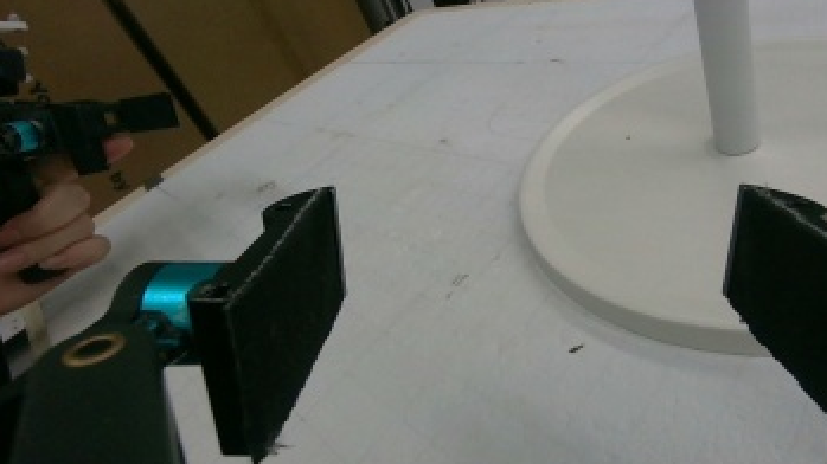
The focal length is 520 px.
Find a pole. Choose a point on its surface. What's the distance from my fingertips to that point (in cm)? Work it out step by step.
Where the fingertips would meet: pixel (520, 235), depth ≈ 11.2 cm
Pole: pixel (723, 29), depth ≈ 19.6 cm
Ahead = object depth − fingertip depth = 19.6 − 11.2 = 8.4 cm
Right of the fingertips ≈ 8.5 cm
Down from the fingertips ≈ -7.3 cm
Straight-line distance = √(ahead² + right² + down²) = √(8.4² + 8.5² + (-7.3)²) = 14.0 cm
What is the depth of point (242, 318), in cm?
6.5
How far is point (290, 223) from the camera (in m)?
0.082
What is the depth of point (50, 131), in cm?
28.1
